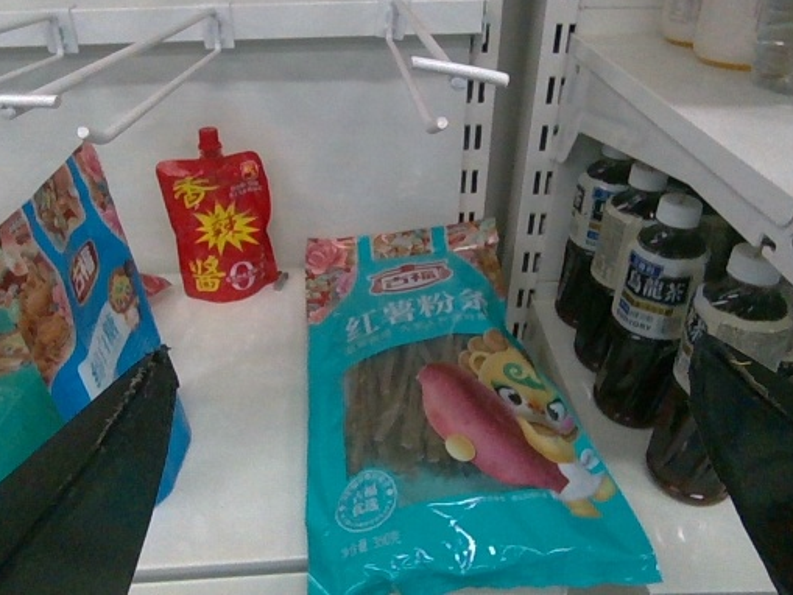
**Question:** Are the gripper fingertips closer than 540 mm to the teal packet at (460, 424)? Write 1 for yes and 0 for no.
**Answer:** 1

